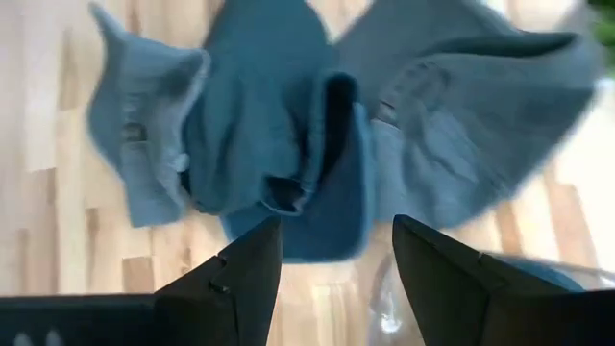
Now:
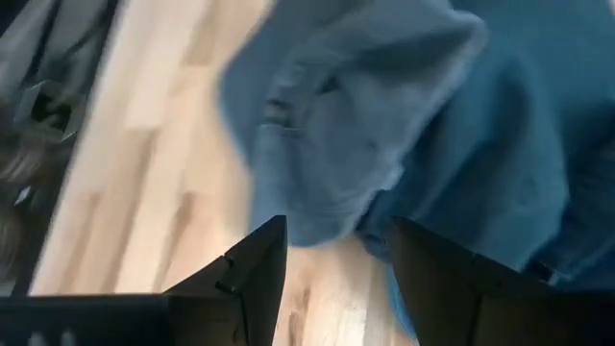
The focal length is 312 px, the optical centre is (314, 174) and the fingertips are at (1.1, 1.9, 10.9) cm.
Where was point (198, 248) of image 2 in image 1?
[110, 245]
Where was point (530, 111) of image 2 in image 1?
[244, 97]
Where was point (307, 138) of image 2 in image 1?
[149, 147]
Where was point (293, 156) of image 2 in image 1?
[148, 161]
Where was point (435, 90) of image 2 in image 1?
[186, 102]
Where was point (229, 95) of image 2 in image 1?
[97, 128]
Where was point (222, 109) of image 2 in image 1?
[96, 139]
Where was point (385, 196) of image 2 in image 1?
[193, 174]
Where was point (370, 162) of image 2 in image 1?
[162, 158]
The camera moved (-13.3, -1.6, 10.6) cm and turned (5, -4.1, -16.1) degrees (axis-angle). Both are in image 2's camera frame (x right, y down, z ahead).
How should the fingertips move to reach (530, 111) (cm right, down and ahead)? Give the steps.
In image 1: (244, 97)
Lens distortion: small
Corrected for the turn = (244, 97) rotated by (-5, 4.1, 16.1) degrees = (287, 113)
Shift in x = 287 - 530 = -243 px
Pixels from centre = 287 - 314 = -27 px
Depth = (focal length × move right - pixels from centre × move ahead) / shift = (312 × (-13.3) - (-27) × 10.6) / (-243) = (-4149.6 - (-286.2)) / (-243) = -3863.4 / (-243) = 15.9 cm
Right of the camera ≈ 11.2 cm
Down from the camera ≈ -3.3 cm
From the fingertips = (right, down, depth) - fingertips = (11.2, -3.3, 15.9) - (1.1, 1.9, 10.9) = (10.1, -5.2, 5.0) cm
Would the fingertips close on that exact spot? no
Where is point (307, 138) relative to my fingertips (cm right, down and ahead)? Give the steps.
In image 1: (149, 147)
Lens distortion: small
Corrected for the turn = (149, 147) rotated by (-5, 4.1, 16.1) degrees = (187, 135)
Shift in x = 187 - 307 = -120 px
Pixels from centre = 187 - 314 = -127 px
Depth = (focal length × move right - pixels from centre × move ahead) / shift = (312 × (-13.3) - (-127) × 10.6) / (-120) = (-4149.6 - (-1346.2)) / (-120) = -2803.4 / (-120) = 23.4 cm
Right of the camera = (x - centre x) × depth / focal length = (307 - 314) × 23.4 / 312 = -0.5 cm
Down from the camera = (y - centre y) × depth / focal length = (138 - 174) × 23.4 / 312 = -2.7 cm
From the fingertips = (right, down, depth) - fingertips = (-0.5, -2.7, 23.4) - (1.1, 1.9, 10.9) = (-1.6, -4.6, 12.5) cm
Would the fingertips close on that exact spot? no
